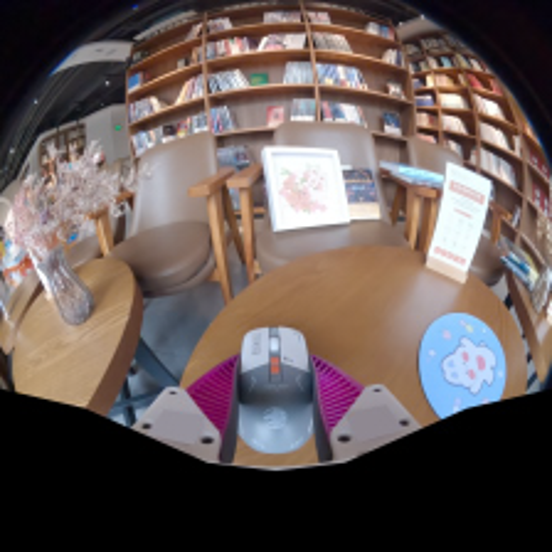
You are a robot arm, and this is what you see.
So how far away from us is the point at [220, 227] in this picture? 70.1 cm
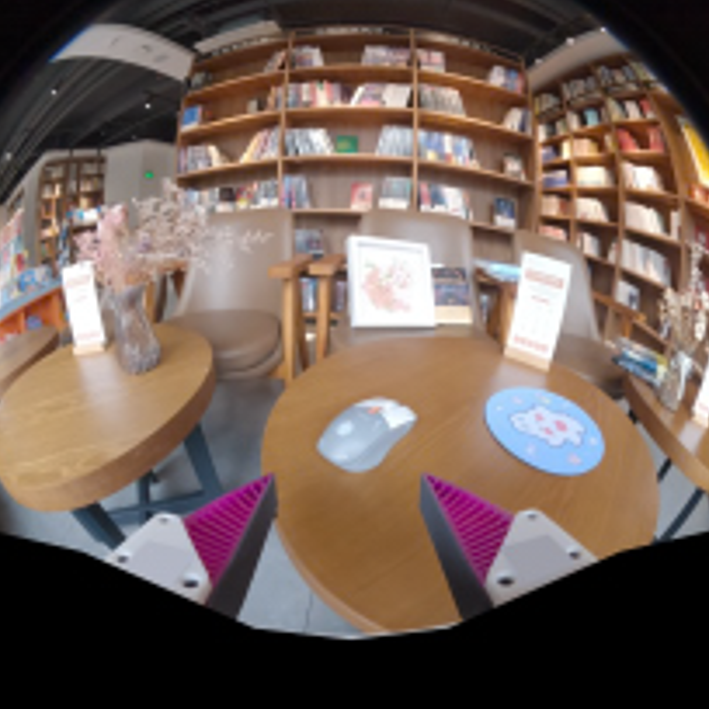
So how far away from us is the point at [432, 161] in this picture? 159.7 cm
